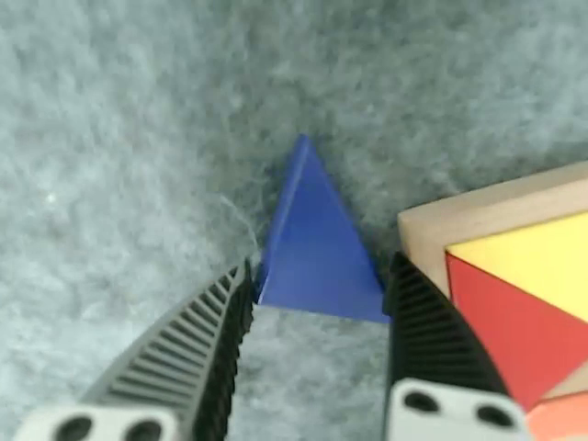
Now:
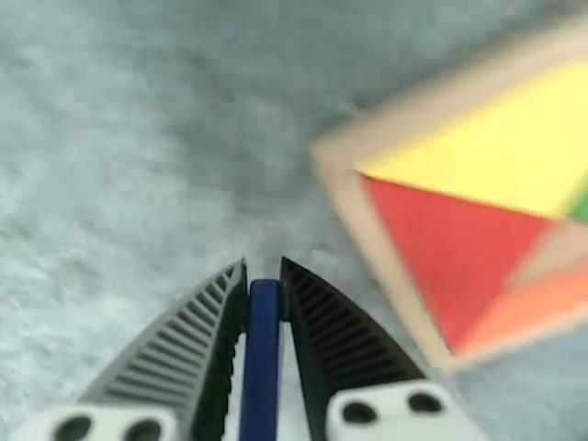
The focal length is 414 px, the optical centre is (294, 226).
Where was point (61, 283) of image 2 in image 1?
[79, 298]
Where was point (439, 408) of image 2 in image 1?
on the gripper
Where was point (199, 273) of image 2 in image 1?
hidden
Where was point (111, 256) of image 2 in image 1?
[147, 280]
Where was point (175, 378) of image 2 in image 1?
on the gripper
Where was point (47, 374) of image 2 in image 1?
[28, 393]
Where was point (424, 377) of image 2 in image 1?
on the gripper
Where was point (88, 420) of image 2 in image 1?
on the gripper
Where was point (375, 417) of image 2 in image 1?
on the gripper
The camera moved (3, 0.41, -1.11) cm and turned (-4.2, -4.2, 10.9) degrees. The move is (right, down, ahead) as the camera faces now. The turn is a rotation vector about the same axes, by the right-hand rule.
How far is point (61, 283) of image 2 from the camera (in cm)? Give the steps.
Match in image 1: (79, 298)
Lens distortion: small
Without the rotation = (79, 298) rotated by (4.2, 4.2, -10.9) degrees = (132, 300)
Shift in x = 132 - 61 = 71 px
Pixels from centre = 132 - 294 = -162 px
Depth = (focal length * move right - pixels from centre * move ahead) / shift = (414 * 3 - (-162) * (-1.11)) / 71 = (1242 - 179.82) / 71 = 1062.18 / 71 = 15.0 cm
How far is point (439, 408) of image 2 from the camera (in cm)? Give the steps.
Match in image 1: it moves with the camera, so can't triangulate
Estimated depth: about 7.5 cm
